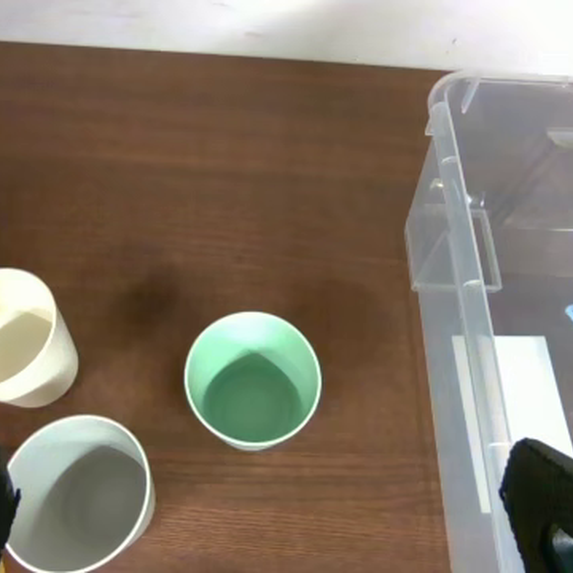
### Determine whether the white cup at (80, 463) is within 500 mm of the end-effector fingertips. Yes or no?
Yes.

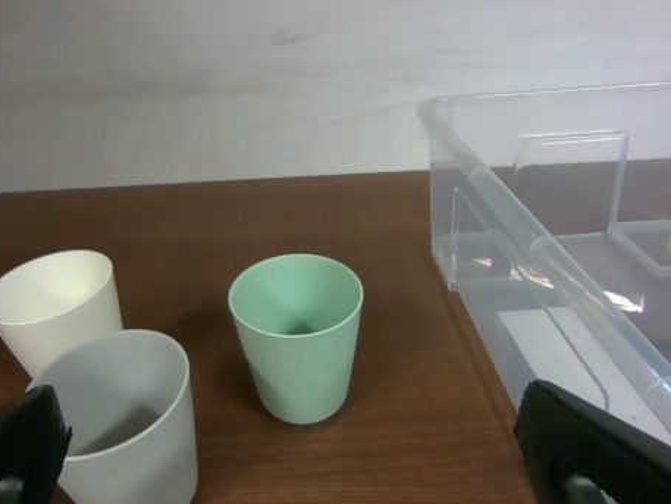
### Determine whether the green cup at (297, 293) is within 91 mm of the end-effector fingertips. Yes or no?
No.

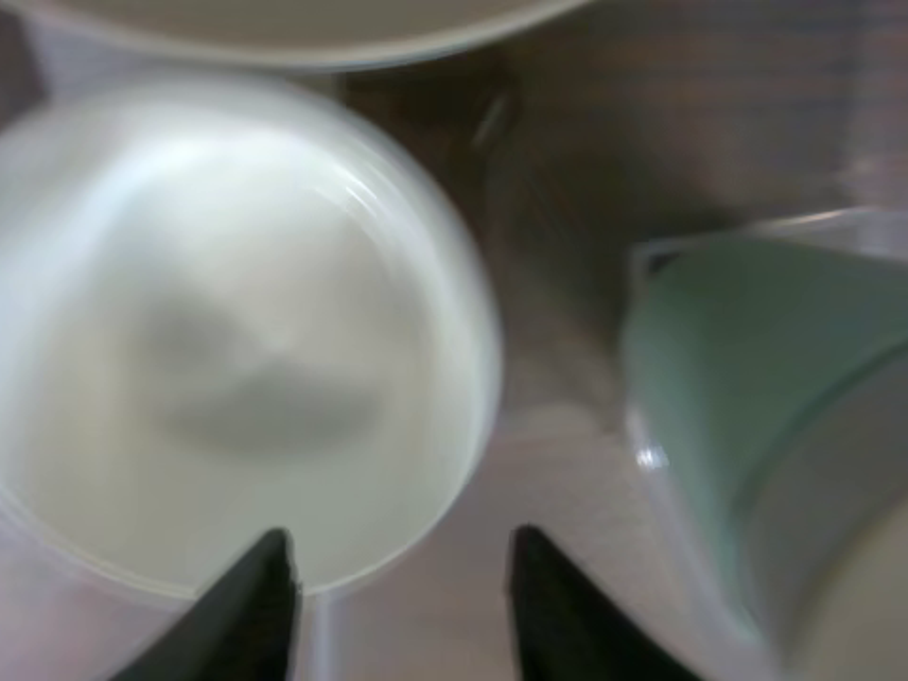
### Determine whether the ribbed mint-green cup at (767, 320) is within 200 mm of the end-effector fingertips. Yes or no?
Yes.

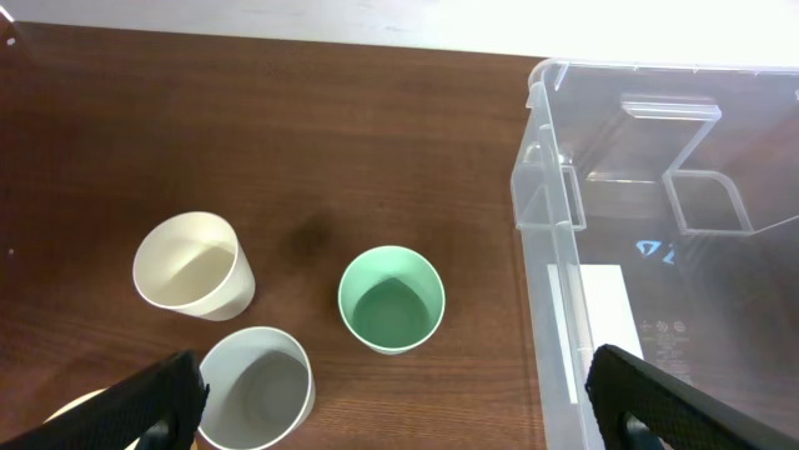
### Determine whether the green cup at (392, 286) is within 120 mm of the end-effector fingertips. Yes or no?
No.

